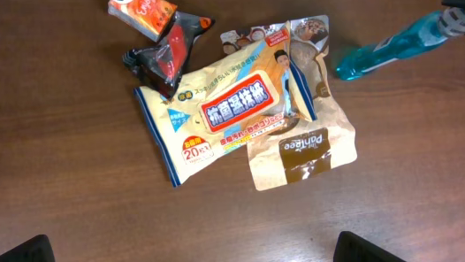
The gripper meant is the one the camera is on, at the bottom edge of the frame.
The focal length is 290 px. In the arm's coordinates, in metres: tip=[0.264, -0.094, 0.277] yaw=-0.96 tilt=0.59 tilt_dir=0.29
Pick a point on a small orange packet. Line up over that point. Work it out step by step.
Small orange packet: pixel (145, 11)
Spot straight below the gripper: (150, 194)
Error right in the picture ≈ -0.013 m
Error up in the picture ≈ 0.230 m
Picture right, in the arm's axes = (cos(yaw), sin(yaw)) = (cos(-0.96), sin(-0.96)) = (0.574, -0.819)
Picture up, in the arm's axes = (-sin(yaw), cos(yaw)) = (0.819, 0.574)
Move = error right · picture right + error up · picture up = -0.013 · (0.574, -0.819) + 0.230 · (0.819, 0.574) = (0.181, 0.143) m
Target = tip + move = (0.264, -0.094) + (0.181, 0.143) = (0.445, 0.049) m
Length of the move = √(0.181² + 0.143²) = 0.231 m
Already lined up (within 0.02 m)? 0.231 ≥ 0.02, so no
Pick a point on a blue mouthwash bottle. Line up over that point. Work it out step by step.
Blue mouthwash bottle: pixel (441, 26)
Spot straight below the gripper: (150, 194)
Error right in the picture ≈ 0.289 m
Error up in the picture ≈ 0.181 m
Picture right, in the arm's axes = (cos(yaw), sin(yaw)) = (cos(-0.96), sin(-0.96)) = (0.574, -0.819)
Picture up, in the arm's axes = (-sin(yaw), cos(yaw)) = (0.819, 0.574)
Move = error right · picture right + error up · picture up = 0.289 · (0.574, -0.819) + 0.181 · (0.819, 0.574) = (0.314, -0.133) m
Target = tip + move = (0.264, -0.094) + (0.314, -0.133) = (0.578, -0.227) m
Length of the move = √(0.314² + (-0.133)²) = 0.341 m
Already lined up (within 0.02 m)? 0.341 ≥ 0.02, so no
